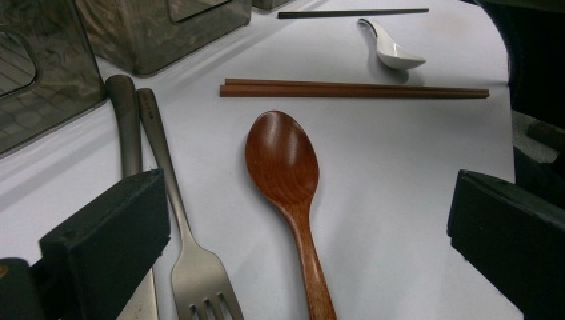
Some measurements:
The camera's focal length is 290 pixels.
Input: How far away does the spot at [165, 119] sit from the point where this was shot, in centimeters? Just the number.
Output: 19.3
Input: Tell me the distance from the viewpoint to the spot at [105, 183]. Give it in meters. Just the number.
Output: 0.154
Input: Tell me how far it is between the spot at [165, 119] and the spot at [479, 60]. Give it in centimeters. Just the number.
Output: 34.3
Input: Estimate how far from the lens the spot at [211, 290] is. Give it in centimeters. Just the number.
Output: 12.3
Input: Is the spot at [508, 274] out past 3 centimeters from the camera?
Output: yes
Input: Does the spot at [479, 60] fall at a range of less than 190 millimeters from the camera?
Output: no
